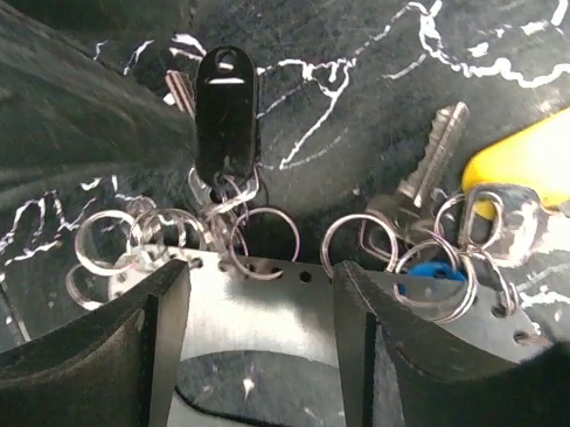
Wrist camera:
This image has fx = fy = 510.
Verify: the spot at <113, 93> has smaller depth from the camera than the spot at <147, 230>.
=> yes
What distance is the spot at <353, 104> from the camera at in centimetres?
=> approx. 15.8 centimeters
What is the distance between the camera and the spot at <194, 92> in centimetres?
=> approx. 17.6 centimeters
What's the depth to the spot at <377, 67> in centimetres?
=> approx. 15.3 centimeters
